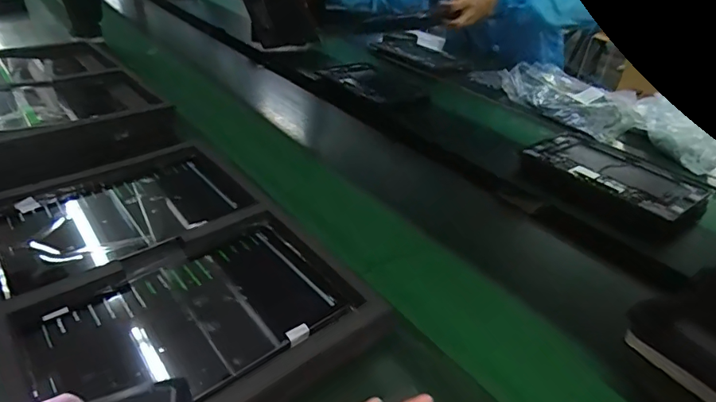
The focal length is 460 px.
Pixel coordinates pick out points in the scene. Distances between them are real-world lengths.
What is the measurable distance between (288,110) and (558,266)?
79.7 centimetres

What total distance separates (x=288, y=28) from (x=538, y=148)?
1.10 metres

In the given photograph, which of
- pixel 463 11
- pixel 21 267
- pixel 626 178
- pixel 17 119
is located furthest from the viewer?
pixel 463 11

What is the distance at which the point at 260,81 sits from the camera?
1233mm

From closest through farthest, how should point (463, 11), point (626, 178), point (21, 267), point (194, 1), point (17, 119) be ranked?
point (21, 267) < point (17, 119) < point (626, 178) < point (463, 11) < point (194, 1)

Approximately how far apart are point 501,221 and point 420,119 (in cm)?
47.6

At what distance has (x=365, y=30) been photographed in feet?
5.44

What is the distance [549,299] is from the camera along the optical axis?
689mm

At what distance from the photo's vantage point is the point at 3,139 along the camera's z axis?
24.12 inches

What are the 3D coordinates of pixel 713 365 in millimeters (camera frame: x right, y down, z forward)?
(283, 131, 368)

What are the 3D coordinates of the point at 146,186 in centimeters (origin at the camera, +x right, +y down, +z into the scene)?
(-29.6, -2.1, 64.6)

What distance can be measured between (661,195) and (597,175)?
95 mm

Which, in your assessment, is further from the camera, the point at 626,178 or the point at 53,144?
the point at 626,178

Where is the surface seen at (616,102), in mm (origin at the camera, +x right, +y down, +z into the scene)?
(570, -218, 1015)

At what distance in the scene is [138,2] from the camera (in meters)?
2.50

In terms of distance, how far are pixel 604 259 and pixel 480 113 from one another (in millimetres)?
618

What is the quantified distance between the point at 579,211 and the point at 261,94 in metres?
0.85

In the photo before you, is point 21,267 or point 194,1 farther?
point 194,1

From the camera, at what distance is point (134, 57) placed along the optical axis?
3.825 ft

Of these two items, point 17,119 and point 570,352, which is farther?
point 17,119

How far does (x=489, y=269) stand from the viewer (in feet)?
2.44

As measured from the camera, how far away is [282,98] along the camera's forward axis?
1.22 metres

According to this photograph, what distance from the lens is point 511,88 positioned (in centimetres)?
112.6
